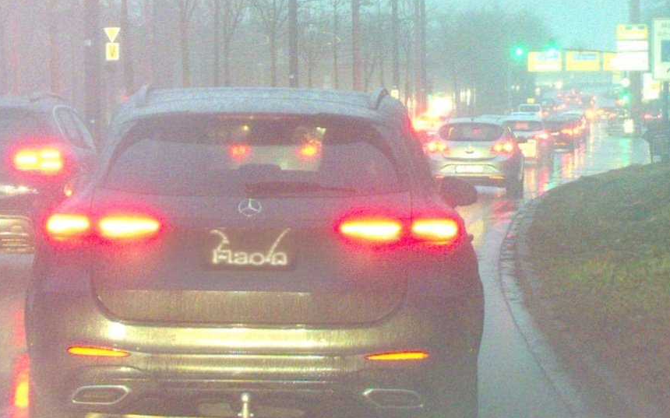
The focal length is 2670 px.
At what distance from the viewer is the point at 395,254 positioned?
33.0ft

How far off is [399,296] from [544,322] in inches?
21.6

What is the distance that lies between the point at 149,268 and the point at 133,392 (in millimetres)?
462

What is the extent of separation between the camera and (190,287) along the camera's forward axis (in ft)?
32.8

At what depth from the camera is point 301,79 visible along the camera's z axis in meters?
10.0

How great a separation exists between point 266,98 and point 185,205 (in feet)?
1.66

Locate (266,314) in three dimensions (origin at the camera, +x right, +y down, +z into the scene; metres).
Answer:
(-0.26, 0.39, 10.00)

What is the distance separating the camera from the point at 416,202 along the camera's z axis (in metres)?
10.0

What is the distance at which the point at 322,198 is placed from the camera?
10030 millimetres

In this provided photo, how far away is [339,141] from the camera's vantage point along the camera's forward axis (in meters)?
10.0

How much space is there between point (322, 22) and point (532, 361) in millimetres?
1490

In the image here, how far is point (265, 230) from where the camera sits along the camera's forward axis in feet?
32.8

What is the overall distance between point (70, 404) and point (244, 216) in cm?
96

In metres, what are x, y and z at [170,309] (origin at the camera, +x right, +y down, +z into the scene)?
(-0.62, 0.38, 10.03)

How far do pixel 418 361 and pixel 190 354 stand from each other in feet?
2.81

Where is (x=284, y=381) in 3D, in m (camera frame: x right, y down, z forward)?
(-0.19, 0.64, 9.98)

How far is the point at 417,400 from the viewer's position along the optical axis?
9989mm

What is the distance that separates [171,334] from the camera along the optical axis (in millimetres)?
9952
